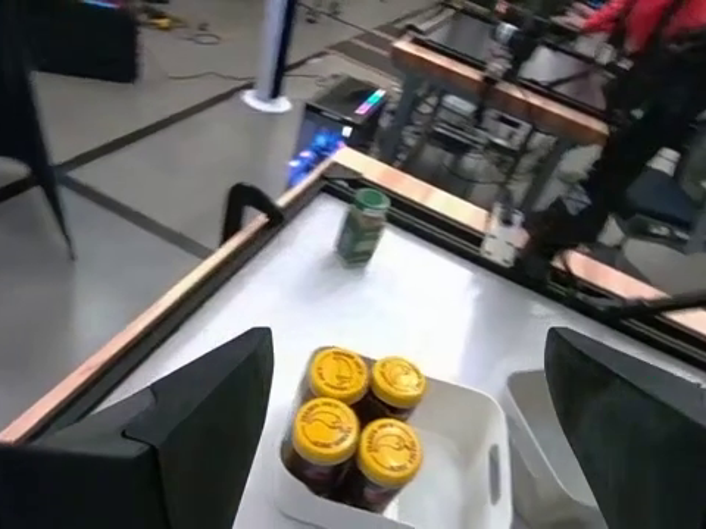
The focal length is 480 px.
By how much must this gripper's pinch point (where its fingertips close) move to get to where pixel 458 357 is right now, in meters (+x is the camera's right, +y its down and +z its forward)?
(0.120, 0.099, 0.493)

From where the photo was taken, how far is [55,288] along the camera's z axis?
1.553m

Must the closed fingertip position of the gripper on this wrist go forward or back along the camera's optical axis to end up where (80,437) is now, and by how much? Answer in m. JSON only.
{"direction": "back", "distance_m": 0.049}

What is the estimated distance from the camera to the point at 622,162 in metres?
0.590

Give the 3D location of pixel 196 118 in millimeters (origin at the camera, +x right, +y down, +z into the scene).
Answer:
(-848, -795, 2623)

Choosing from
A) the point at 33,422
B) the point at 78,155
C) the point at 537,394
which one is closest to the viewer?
the point at 33,422

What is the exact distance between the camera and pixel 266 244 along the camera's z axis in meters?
0.668

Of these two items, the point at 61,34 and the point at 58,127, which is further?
the point at 61,34

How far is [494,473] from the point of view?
42.5 cm

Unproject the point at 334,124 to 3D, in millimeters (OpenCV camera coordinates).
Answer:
(-69, -548, 1869)

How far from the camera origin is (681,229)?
196.4 centimetres

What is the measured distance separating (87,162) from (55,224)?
443 mm

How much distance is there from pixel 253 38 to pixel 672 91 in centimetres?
373.8

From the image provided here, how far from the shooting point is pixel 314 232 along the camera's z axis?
0.715m

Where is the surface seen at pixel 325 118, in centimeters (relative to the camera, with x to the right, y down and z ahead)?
(-10.4, -57.1, 187.1)

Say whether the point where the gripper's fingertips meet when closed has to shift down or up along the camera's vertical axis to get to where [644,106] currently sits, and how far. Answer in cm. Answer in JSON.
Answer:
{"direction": "up", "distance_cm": 21.1}

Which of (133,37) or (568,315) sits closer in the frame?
(568,315)

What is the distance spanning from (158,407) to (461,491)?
0.463m

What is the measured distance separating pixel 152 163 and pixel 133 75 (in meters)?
0.840

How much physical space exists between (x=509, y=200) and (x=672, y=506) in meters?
0.890

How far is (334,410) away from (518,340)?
382 mm

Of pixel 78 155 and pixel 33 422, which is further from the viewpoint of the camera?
pixel 78 155

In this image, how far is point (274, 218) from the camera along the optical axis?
26.81 inches

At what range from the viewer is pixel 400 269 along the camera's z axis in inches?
27.79

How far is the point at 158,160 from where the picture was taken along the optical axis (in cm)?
223.4

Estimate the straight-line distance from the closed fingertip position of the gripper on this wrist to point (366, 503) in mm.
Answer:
309

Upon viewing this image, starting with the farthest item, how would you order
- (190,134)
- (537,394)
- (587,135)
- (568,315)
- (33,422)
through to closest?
1. (190,134)
2. (587,135)
3. (568,315)
4. (537,394)
5. (33,422)
